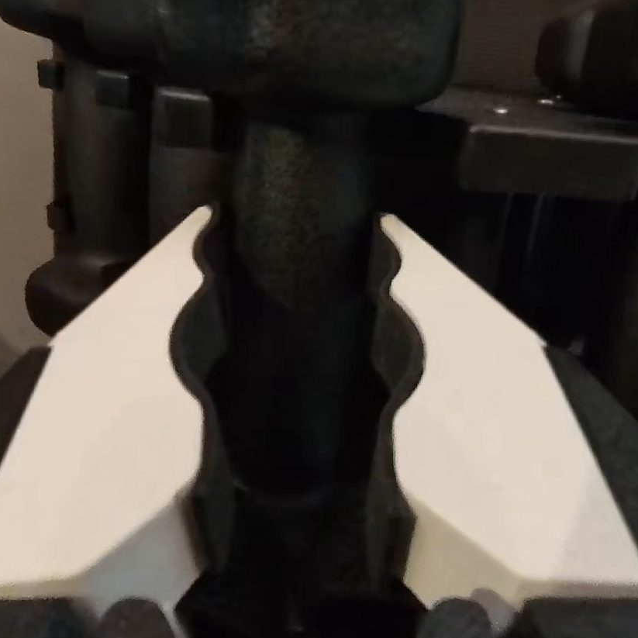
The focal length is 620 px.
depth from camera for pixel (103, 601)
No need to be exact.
About 7 cm.
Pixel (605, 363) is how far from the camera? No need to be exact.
About 14 cm.
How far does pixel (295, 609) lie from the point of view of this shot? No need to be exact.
About 14 cm.
